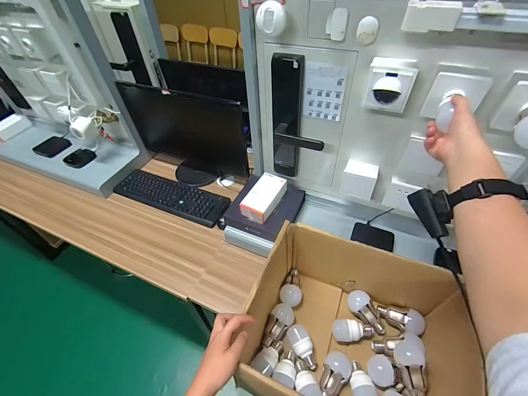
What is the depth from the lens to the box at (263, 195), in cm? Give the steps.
Edge pixels: (279, 176), (248, 219)
True size across the line of sight ≈ 16.5 cm
Apparent size = sqrt((279 - 248)^2 + (219 - 176)^2) = 53 px
Focal length ≈ 260 px
Distance = focal length * true size / apparent size = 260 * 16.5 / 53 = 80.9 cm
